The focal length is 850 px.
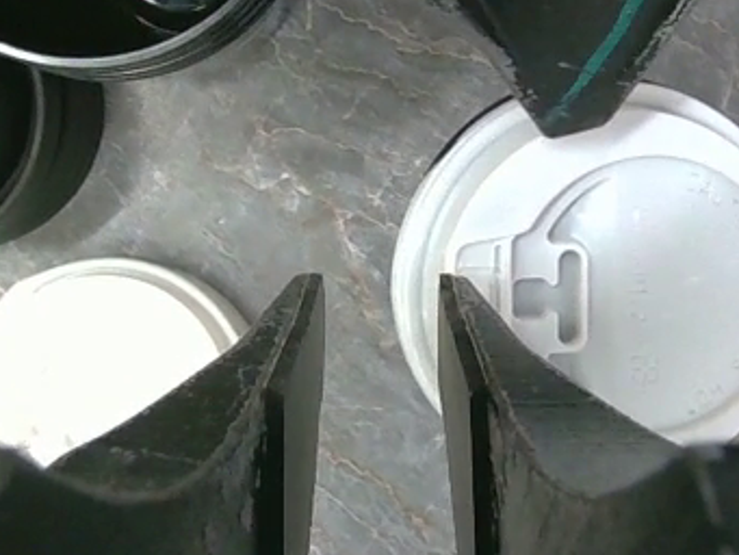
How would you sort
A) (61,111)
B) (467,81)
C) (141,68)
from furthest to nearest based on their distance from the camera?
(467,81) → (61,111) → (141,68)

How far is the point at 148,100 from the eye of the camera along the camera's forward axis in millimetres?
274

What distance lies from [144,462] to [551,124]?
10.0 centimetres

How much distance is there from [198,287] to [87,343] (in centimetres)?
3.6

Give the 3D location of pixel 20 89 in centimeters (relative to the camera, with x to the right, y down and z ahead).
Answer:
(-9.3, -5.0, 22.5)

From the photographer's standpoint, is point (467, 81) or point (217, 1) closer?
point (217, 1)

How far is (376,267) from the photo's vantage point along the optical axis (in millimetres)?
281

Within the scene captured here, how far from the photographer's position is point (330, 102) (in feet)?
0.902

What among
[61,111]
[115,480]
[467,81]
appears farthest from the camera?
[467,81]

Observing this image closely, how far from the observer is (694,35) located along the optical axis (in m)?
0.275

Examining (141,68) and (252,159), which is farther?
(252,159)

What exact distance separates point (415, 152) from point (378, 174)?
14mm

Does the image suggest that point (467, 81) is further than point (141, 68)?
Yes

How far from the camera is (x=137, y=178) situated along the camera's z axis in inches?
10.89

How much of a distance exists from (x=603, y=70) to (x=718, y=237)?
0.184 feet

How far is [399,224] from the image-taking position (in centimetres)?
27.9

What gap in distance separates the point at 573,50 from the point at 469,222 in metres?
0.048

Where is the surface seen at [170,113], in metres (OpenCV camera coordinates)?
(-0.065, -0.054, 0.275)

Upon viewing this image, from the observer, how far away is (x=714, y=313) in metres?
0.177

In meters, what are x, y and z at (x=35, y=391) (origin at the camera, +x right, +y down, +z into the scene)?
(-0.099, 0.033, 0.260)

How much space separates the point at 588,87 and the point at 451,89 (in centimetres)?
13.8

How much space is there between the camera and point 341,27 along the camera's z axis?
0.273m

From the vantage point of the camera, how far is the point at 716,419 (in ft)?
0.591
